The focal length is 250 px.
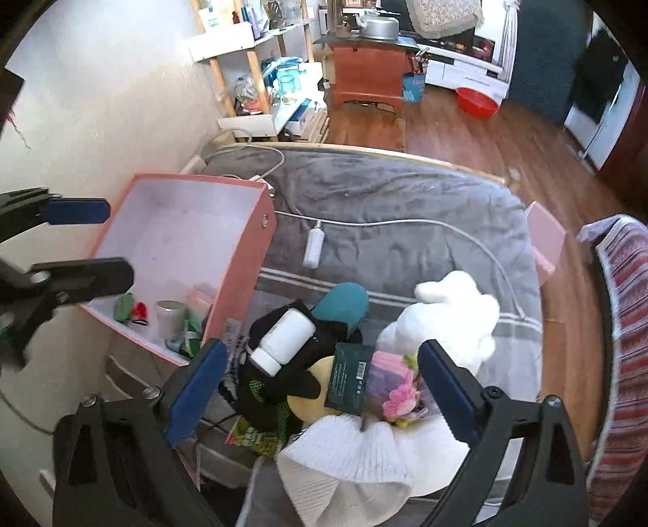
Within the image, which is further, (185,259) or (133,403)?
(185,259)

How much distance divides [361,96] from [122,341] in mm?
1649

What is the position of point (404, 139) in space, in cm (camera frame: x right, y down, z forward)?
(47.7, -79.9, 123.9)

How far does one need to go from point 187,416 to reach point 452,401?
3.78 inches

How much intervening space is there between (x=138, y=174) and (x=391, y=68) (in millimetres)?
1350

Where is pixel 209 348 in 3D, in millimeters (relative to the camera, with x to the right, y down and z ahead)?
(-46, 29, 94)

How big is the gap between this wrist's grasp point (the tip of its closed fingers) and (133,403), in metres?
0.096

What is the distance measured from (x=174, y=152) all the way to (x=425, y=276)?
2.394 ft

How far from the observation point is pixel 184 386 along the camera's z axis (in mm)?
72

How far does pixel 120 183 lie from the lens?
1.387 ft

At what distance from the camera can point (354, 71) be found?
3.536ft

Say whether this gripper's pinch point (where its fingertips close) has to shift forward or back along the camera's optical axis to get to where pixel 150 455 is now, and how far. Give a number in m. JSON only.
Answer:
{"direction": "back", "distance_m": 0.089}

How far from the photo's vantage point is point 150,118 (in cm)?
44.5

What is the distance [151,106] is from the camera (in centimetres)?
43.0

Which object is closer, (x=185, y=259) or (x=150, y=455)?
(x=150, y=455)

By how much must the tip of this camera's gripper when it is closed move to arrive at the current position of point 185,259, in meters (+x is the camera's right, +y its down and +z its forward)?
(-0.265, -0.072, 0.304)

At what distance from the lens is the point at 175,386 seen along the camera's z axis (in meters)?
0.071

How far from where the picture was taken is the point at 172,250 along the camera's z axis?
44.3 cm

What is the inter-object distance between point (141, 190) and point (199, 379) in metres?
0.579

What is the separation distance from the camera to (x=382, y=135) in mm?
1260

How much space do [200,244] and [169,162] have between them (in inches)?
13.94

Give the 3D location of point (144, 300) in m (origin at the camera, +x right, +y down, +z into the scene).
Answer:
(-0.341, 0.045, 0.395)

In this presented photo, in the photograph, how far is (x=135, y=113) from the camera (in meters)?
0.391
